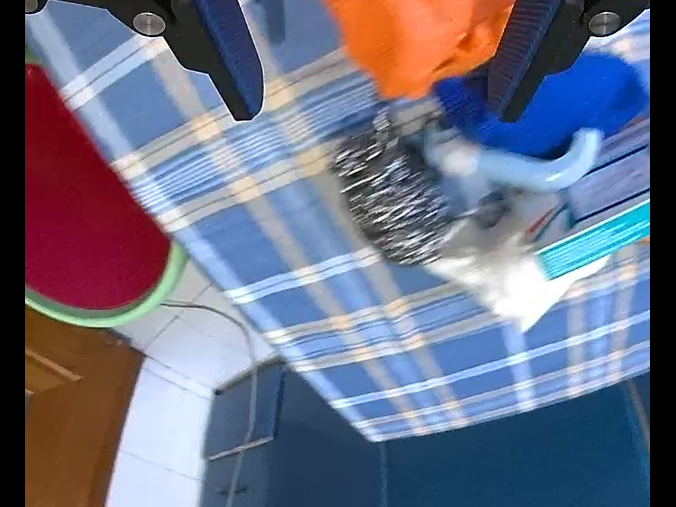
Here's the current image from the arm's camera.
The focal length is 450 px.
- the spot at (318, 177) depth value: 21.3 cm.
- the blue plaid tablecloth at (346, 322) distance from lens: 29.0 cm.
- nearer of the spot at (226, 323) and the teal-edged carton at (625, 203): The teal-edged carton at (625, 203).
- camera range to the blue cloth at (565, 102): 14.9 cm.
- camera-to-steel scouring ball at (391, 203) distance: 17.9 cm.
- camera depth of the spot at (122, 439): 117.3 cm.
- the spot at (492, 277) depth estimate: 20.6 cm.
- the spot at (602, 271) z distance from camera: 25.2 cm.
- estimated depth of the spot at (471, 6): 11.7 cm.
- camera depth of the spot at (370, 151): 17.3 cm.
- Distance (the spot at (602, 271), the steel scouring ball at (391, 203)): 16.7 cm.
